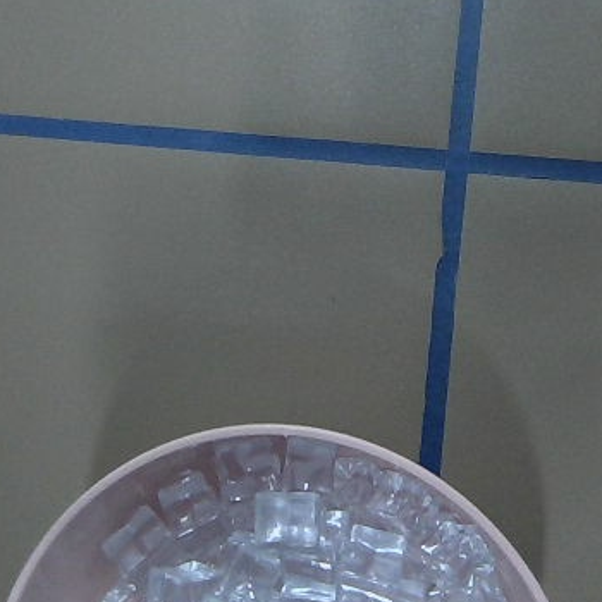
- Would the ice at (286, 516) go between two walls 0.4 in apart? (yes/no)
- No
